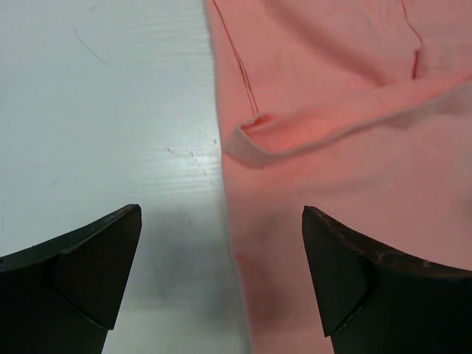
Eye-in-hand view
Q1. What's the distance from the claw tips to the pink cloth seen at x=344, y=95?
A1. ~14.9 cm

